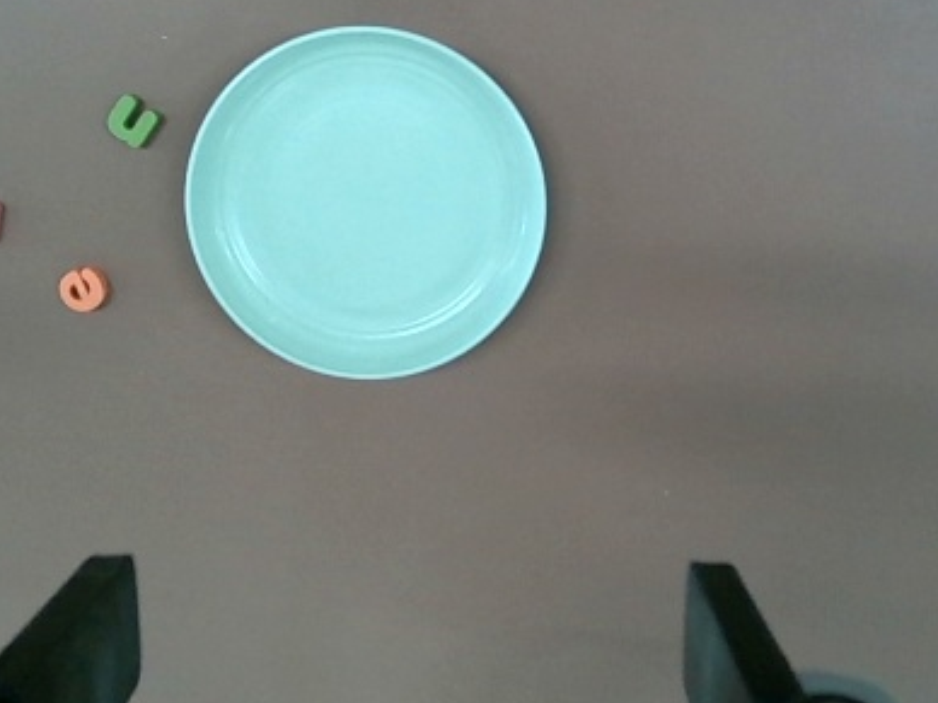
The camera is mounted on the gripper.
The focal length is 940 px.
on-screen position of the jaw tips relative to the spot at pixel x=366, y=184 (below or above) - below
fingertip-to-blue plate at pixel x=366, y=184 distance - 15.2 in
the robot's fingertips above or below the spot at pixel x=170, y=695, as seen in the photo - above
